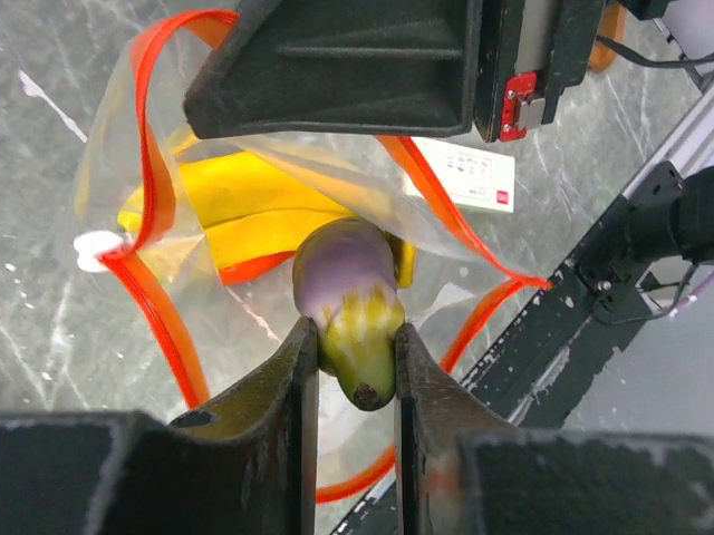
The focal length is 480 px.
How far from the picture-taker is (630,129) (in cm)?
55.3

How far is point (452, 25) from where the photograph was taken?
0.118m

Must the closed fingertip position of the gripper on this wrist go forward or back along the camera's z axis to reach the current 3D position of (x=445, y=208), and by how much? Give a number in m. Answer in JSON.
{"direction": "forward", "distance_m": 0.048}

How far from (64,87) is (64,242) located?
0.394 feet

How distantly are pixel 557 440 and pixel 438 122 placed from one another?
116 millimetres

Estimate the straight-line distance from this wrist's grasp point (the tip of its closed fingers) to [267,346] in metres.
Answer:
0.271

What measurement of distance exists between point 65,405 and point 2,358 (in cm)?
5.3

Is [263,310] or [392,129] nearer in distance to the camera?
[392,129]

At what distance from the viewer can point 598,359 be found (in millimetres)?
501

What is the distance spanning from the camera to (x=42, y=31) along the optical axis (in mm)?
379

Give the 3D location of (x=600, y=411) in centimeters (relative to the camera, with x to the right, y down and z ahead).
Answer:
(26.0, 15.4, 49.6)

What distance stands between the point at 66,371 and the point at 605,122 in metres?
0.586

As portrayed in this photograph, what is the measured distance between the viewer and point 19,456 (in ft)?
0.112

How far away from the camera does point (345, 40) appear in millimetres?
123

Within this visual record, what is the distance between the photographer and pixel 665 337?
0.533 meters

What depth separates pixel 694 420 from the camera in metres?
0.533

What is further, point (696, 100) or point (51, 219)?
point (696, 100)

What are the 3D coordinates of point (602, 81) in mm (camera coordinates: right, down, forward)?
(289, -218, 546)

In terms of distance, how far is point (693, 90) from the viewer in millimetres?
595

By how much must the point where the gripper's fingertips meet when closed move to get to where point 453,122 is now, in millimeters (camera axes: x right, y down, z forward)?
(25, -59, -15)

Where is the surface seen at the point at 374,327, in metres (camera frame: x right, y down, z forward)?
(0.005, 0.016, 0.131)

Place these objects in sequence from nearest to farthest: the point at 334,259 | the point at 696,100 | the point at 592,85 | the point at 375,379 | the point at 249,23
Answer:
1. the point at 375,379
2. the point at 249,23
3. the point at 334,259
4. the point at 592,85
5. the point at 696,100

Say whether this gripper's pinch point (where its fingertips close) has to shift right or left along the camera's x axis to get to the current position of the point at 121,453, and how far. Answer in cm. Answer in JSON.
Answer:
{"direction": "left", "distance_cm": 1.9}

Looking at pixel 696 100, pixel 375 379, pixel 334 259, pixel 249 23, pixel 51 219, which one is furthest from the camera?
pixel 696 100

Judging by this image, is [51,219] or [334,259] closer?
[334,259]

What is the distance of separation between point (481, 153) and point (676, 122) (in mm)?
323

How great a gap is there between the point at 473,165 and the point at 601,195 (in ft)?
0.628
